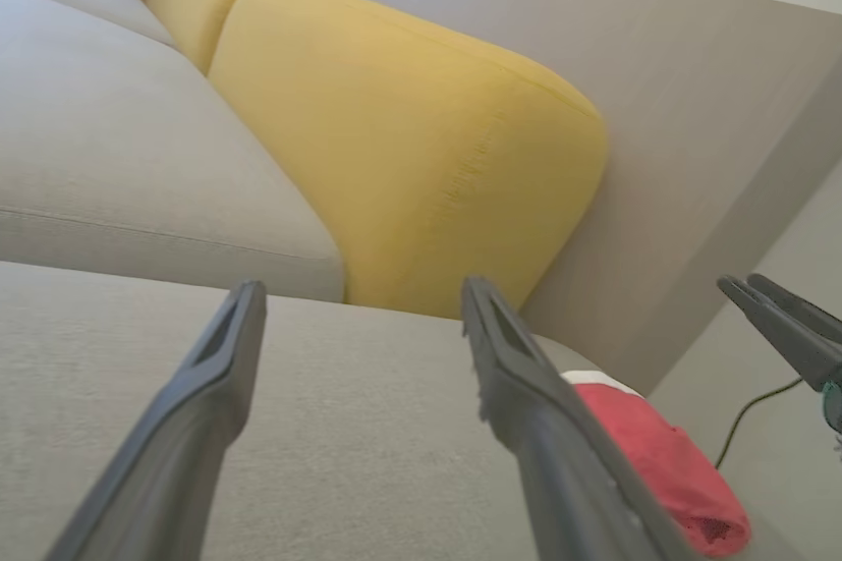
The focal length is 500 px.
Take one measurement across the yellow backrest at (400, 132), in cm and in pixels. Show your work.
Real size ≈ 42.1 cm
Opposite edges: (346, 284), (438, 27)
Apparent size = √((438 − 346)² + (284 − 27)²) = 273 px
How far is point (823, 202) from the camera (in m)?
0.78
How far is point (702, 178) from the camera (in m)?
0.68
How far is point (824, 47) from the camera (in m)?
0.59
